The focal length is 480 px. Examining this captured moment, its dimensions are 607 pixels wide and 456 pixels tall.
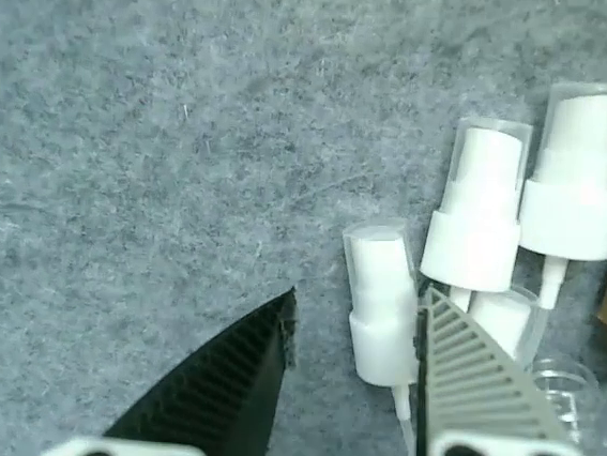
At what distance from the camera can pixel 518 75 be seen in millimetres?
124

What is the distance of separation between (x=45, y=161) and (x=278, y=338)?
0.270 ft

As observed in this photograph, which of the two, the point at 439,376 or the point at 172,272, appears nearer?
the point at 439,376

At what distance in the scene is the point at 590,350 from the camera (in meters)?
0.141

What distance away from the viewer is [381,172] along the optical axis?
13.2 cm

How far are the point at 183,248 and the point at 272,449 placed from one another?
7.2cm

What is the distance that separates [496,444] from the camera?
0.249 feet

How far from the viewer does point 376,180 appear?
133 millimetres

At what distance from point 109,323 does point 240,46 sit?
90 millimetres

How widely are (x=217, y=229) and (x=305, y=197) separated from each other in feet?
0.088

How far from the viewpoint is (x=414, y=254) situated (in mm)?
137

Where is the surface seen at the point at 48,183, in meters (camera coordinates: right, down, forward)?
(-0.072, -0.013, 0.139)

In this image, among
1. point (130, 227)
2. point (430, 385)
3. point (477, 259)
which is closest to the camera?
point (430, 385)

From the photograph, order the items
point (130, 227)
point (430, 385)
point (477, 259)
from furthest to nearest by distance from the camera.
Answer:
1. point (130, 227)
2. point (477, 259)
3. point (430, 385)

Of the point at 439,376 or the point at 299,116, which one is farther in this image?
the point at 299,116

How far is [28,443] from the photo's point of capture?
0.529ft

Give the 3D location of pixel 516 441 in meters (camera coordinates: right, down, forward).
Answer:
(0.034, 0.034, 0.077)

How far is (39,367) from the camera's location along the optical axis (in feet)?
0.504

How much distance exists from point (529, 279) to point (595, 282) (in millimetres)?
18

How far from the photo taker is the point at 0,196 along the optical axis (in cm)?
14.0

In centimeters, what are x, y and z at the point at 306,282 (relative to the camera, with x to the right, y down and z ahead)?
(0.1, 1.6, 14.1)

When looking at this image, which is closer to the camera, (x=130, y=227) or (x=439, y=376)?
(x=439, y=376)

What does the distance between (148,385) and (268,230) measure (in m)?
0.065
